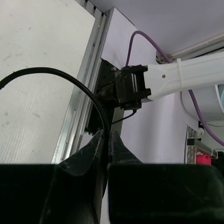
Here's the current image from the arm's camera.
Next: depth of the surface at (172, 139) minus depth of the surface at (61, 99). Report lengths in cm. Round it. The depth gap between the surface at (61, 99) and the farther surface at (172, 139) is 29 cm.
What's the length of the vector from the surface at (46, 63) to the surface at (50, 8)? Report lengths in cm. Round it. The actual distance between the surface at (46, 63) and the surface at (50, 8) is close to 13 cm.
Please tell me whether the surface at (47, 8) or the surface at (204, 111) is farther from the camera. Of the surface at (47, 8) and the surface at (204, 111), the more distant from the viewpoint is the surface at (204, 111).
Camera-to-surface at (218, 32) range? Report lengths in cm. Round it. From the lens, the surface at (218, 32) is about 57 cm away.
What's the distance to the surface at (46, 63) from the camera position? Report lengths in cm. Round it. Seen from the camera, the surface at (46, 63) lies at a depth of 39 cm.
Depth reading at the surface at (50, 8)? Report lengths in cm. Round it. The range from the camera to the surface at (50, 8) is 41 cm.
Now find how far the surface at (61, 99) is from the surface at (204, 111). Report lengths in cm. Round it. The straight-line distance between the surface at (204, 111) and the surface at (61, 99) is 57 cm.
